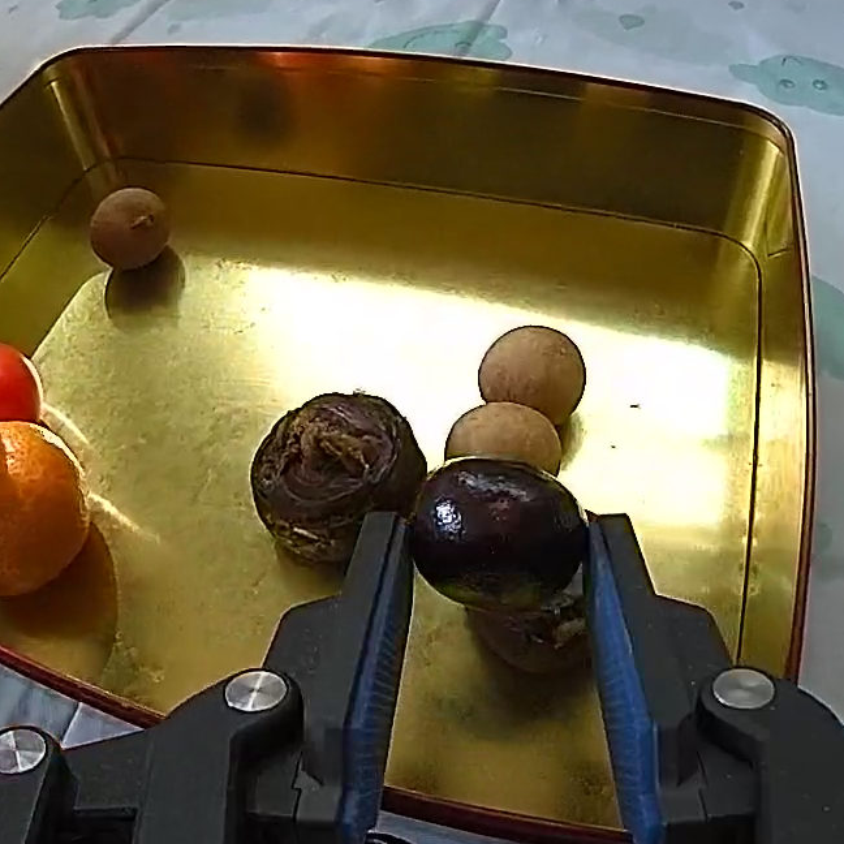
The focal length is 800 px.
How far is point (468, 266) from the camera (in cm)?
23.2
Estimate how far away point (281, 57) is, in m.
0.225
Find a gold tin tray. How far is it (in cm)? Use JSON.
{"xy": [371, 216], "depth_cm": 24.6}
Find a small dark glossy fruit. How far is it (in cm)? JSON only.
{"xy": [495, 533], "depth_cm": 11.1}
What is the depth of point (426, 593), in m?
0.169
